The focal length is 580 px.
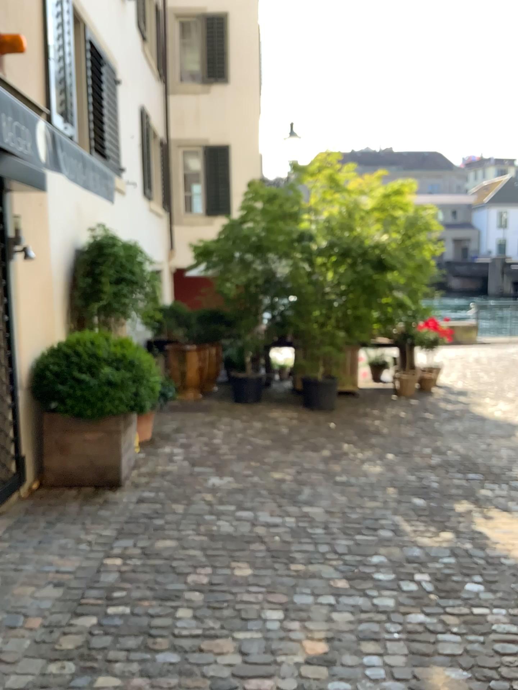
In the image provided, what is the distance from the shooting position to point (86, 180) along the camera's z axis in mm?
3146

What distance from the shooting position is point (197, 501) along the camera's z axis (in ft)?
13.2

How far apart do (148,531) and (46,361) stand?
153cm

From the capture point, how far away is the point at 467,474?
4.80m

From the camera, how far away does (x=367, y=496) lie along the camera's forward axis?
4.22m

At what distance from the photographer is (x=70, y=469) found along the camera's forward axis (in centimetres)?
430

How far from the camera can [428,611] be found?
2.67 metres

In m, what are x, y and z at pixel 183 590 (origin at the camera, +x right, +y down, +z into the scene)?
(-0.37, 1.18, 2.79)

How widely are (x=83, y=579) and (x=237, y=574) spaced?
0.76m

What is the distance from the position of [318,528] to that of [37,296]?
102 inches

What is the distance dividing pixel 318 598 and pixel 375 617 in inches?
11.0

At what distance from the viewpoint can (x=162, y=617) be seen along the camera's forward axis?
2.55 m

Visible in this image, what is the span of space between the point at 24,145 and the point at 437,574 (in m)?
2.81

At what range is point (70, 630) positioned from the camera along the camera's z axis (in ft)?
7.97

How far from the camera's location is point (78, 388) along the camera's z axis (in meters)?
4.19

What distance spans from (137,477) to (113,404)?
0.68m

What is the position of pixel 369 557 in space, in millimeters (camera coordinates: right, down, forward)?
(603, 1184, 3209)

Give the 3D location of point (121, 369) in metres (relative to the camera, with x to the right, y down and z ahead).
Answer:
(-1.03, 0.19, 4.32)
